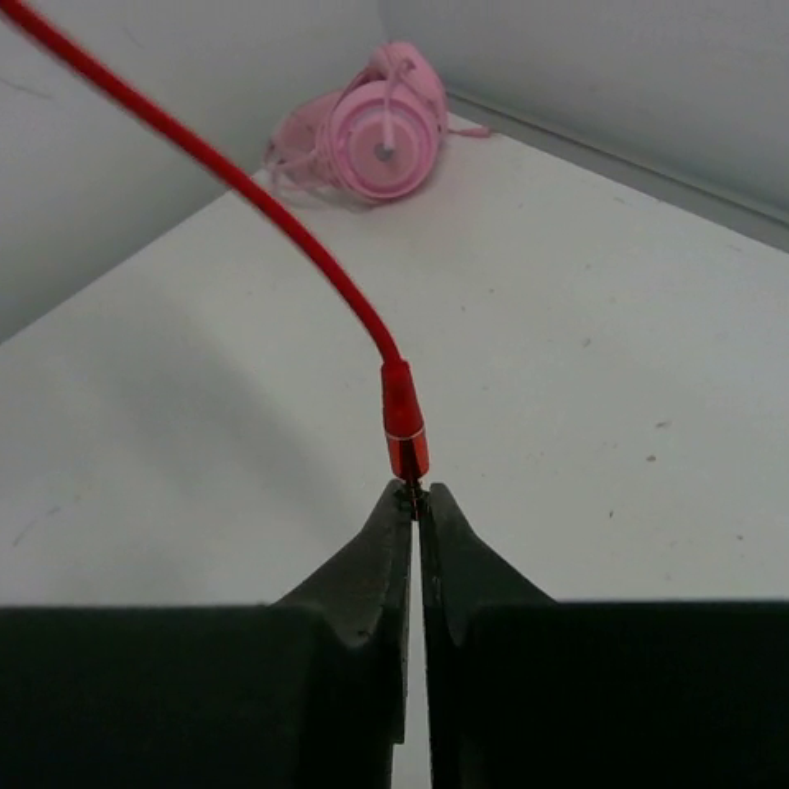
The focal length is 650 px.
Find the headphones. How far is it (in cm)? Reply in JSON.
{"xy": [367, 140], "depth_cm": 58.5}
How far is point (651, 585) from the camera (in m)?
0.37
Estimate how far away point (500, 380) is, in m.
0.48
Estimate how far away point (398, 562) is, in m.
0.10
